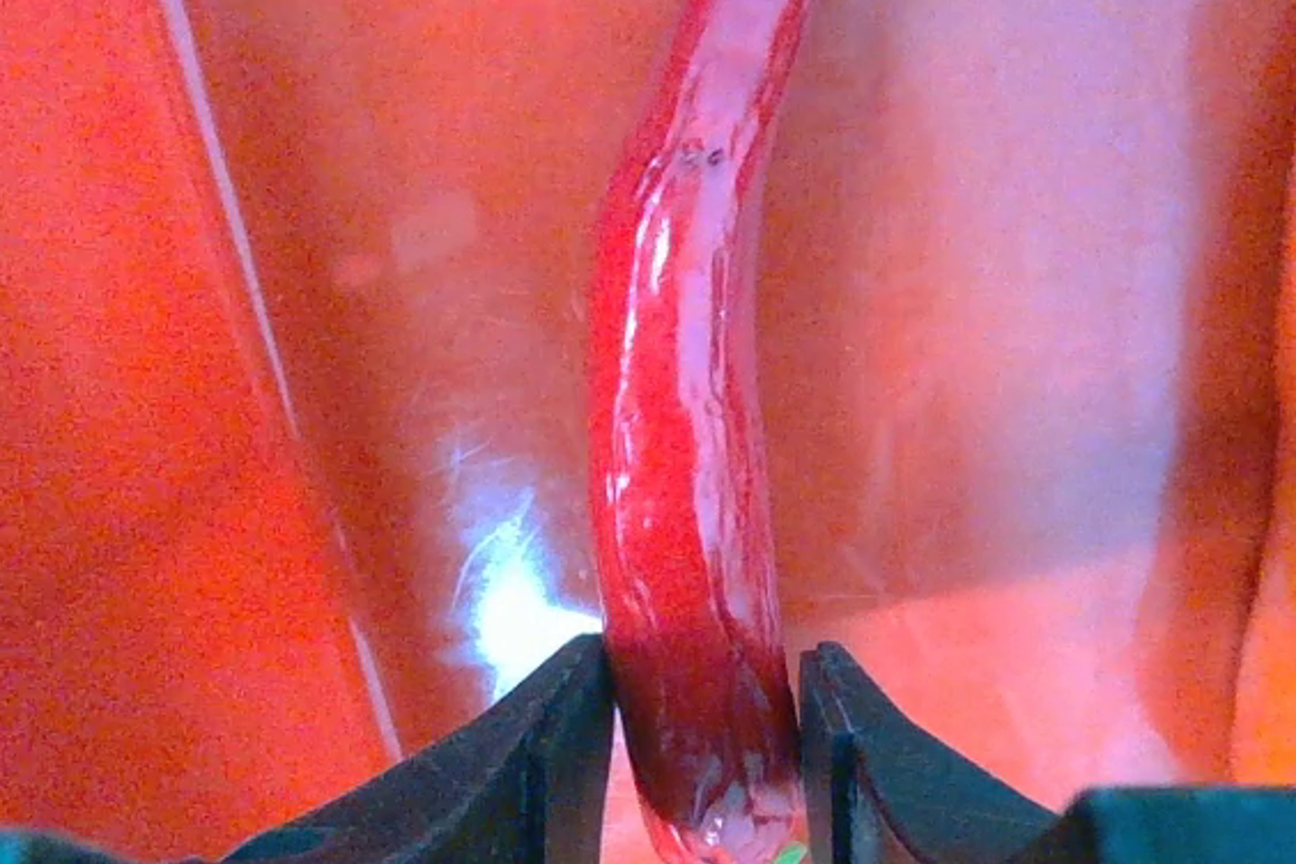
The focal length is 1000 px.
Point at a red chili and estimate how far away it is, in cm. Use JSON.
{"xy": [681, 518], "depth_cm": 12.2}
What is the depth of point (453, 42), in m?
0.128
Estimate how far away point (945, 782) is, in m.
0.087
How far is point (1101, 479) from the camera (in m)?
0.158
